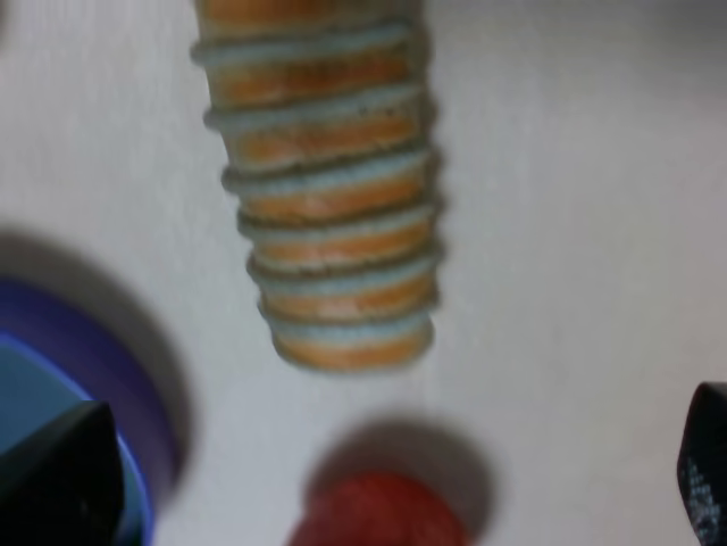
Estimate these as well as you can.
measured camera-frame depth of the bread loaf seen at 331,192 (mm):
194
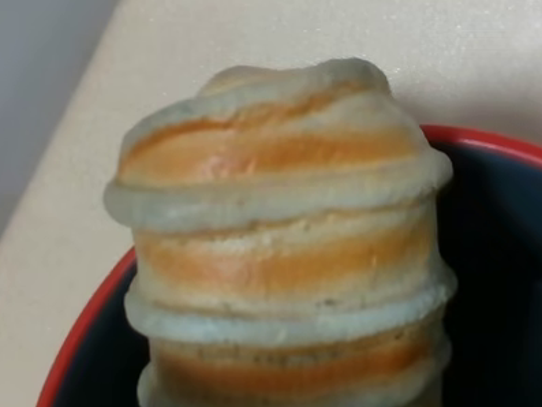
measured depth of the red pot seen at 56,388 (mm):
194
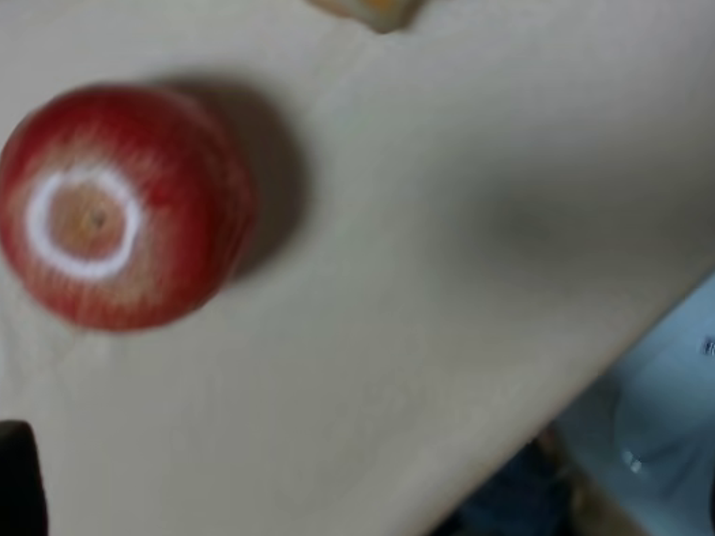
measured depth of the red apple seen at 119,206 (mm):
225
